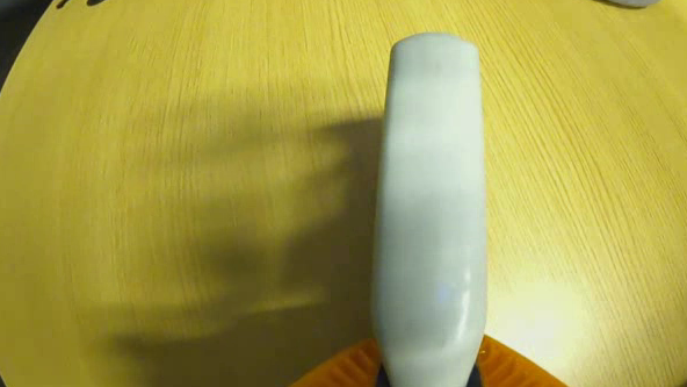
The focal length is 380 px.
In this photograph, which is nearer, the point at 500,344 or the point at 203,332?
the point at 500,344

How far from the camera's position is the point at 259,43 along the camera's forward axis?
0.808ft

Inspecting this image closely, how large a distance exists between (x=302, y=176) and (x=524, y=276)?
140 millimetres

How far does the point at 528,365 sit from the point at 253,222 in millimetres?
158

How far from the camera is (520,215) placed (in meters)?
0.19

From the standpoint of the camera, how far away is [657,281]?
0.17 metres

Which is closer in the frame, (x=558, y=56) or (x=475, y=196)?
(x=475, y=196)

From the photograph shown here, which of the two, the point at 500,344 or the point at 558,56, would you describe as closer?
the point at 500,344

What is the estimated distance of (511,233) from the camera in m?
0.19

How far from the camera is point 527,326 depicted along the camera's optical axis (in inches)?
6.77

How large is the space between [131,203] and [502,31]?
0.979 ft

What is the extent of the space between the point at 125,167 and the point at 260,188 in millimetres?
107

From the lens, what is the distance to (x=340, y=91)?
22.7 centimetres

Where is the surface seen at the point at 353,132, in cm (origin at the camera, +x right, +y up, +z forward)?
(0.5, 4.0, 21.7)

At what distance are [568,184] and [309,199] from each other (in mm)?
154

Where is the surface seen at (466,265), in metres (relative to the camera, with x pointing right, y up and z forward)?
(0.033, -0.023, 0.096)

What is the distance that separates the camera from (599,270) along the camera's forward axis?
0.17m

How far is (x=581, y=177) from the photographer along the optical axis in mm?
194

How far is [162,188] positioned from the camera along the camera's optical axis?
21.7cm

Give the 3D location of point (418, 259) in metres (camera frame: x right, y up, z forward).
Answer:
(0.020, -0.021, 0.098)

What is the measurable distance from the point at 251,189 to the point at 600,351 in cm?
23.0
